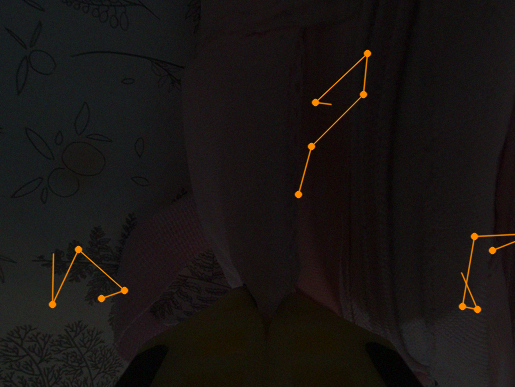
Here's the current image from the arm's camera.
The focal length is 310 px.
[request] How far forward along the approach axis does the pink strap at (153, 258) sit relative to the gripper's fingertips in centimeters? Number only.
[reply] 2.3
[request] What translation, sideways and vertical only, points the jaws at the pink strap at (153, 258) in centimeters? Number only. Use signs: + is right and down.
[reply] [-4.1, -0.1]
